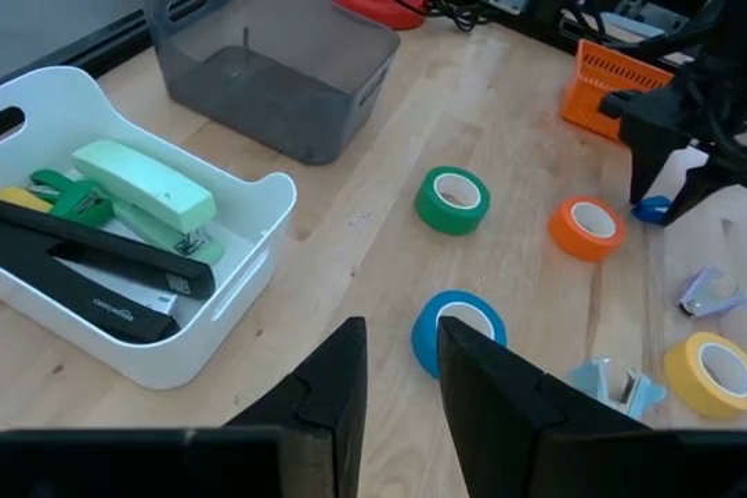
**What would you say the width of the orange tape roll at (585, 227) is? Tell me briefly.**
The real-world width of the orange tape roll at (585, 227) is close to 59 mm.

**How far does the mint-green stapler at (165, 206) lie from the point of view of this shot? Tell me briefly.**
Measured from the camera, the mint-green stapler at (165, 206) is 271 mm away.

